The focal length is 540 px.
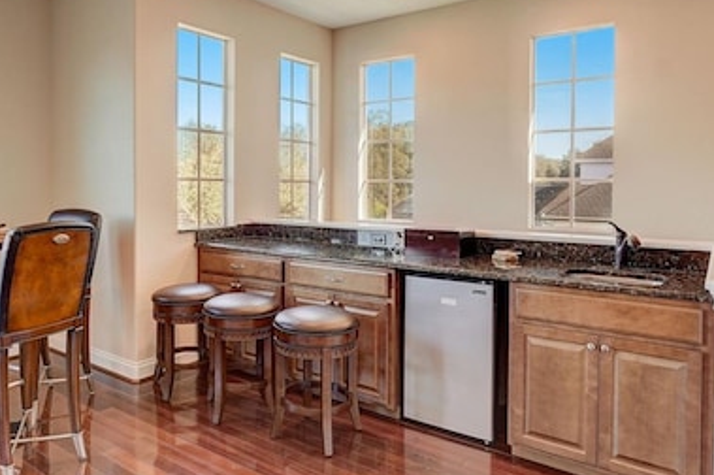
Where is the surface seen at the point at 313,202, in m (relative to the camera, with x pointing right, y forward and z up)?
(-0.45, 5.25, 0.35)

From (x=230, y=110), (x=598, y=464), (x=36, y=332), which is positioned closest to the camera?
(x=36, y=332)

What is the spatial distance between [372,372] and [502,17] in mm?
2978

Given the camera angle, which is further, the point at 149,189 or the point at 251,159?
the point at 251,159

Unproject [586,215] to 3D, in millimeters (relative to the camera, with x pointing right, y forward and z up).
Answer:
(1671, 4278, 182)

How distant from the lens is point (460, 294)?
2.88 meters

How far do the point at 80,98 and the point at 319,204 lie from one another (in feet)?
7.86

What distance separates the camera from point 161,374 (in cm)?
336

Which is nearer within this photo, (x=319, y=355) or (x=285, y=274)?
(x=319, y=355)

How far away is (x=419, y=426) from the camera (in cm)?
311

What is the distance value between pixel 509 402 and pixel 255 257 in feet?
5.73

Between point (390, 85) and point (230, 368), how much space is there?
2903 mm

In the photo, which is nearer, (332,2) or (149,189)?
(149,189)

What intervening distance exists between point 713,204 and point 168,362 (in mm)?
3616

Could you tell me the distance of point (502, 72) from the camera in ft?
14.5

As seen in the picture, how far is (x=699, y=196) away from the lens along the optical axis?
384 cm

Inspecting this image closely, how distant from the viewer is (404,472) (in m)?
2.65

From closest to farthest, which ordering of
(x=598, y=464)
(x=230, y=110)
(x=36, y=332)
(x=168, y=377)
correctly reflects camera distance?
(x=36, y=332)
(x=598, y=464)
(x=168, y=377)
(x=230, y=110)

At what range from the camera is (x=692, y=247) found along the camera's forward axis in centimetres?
284

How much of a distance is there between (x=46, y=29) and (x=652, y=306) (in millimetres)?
4390

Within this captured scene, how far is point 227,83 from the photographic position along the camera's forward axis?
4122 mm

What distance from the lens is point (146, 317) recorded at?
11.8 feet

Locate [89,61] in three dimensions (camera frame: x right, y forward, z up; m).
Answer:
(-1.97, 3.63, 1.29)
